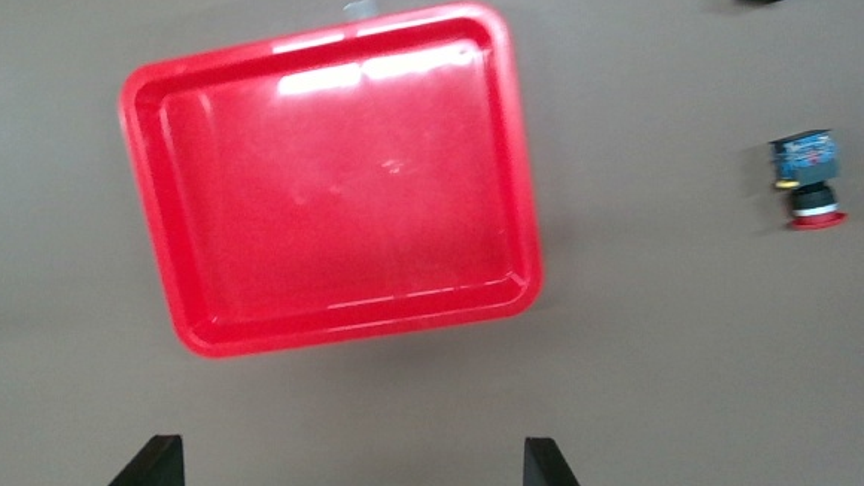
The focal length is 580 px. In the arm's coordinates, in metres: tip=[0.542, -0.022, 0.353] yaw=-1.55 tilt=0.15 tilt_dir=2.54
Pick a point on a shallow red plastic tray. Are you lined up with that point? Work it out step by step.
Shallow red plastic tray: at (332, 176)
Spot straight below the gripper: (414, 218)
Gap right in the picture ≈ -0.072 m
Gap up in the picture ≈ 0.038 m
Picture right, in the arm's axes = (cos(yaw), sin(yaw)) = (cos(-1.55), sin(-1.55)) = (0.021, -1.000)
Picture up, in the arm's axes = (-sin(yaw), cos(yaw)) = (1.000, 0.021)
Move = gap right * picture right + gap up * picture up = -0.072 * (0.021, -1.000) + 0.038 * (1.000, 0.021) = (0.036, 0.073) m
Target = tip + move = (0.542, -0.022) + (0.036, 0.073) = (0.578, 0.051) m
Length of the move = sqrt(0.036^2 + 0.073^2) = 0.081 m
Lined up (within 0.02 m)? 0.081 >= 0.02, so no
